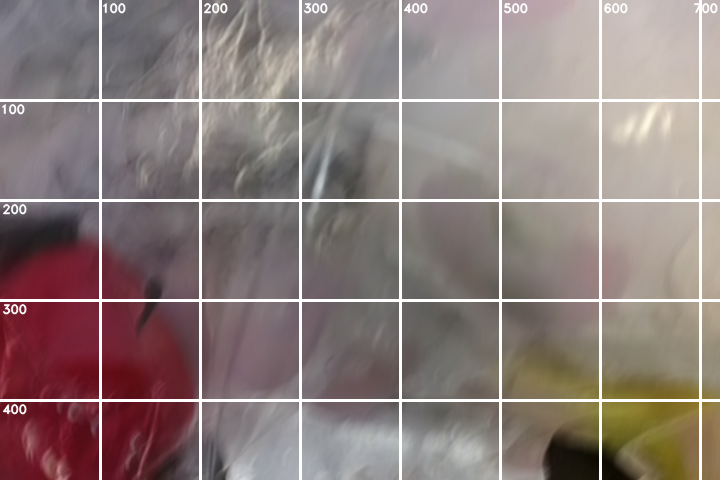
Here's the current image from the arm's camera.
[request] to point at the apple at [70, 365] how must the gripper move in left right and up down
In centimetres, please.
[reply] 6.5 cm to the left, 3.2 cm up
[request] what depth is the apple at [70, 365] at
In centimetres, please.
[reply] 7.2 cm
